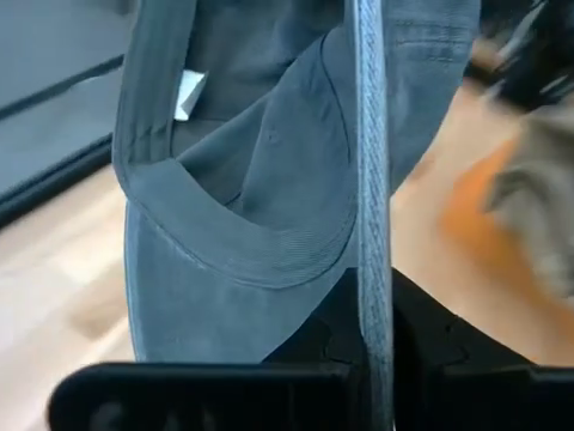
- Where along the depth axis is the spot at (x=99, y=256), counting from the camera? Report lengths in inches. A rough figure will do.
- Approximately 15 inches.
- Guess how far the spot at (x=121, y=208) is from the lens. Report lengths in inches. A rough figure will do.
- Approximately 16 inches.
- How far is the spot at (x=65, y=68) from me, looking through this camera? Report lengths in inches. A rough figure will do.
- Approximately 78 inches.
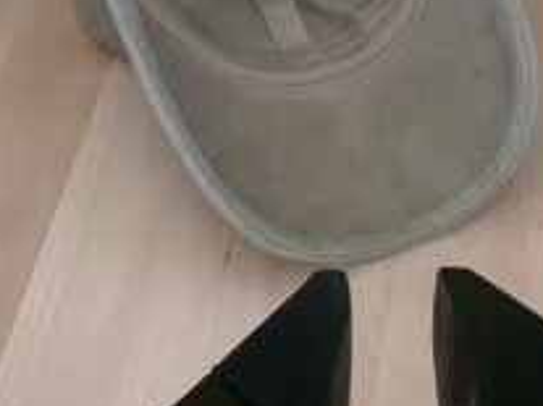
- Where along the depth axis is the spot at (x=410, y=323), counting from the camera? Report lengths in inches. A rough figure will do.
- Approximately 13 inches.
- Guess how far the spot at (x=32, y=250) is from the lens. Report lengths in inches. A rough figure will do.
- Approximately 14 inches.
- How far is the spot at (x=518, y=132) from me, looking through this camera? Report lengths in inches. A rough figure will do.
- Approximately 13 inches.
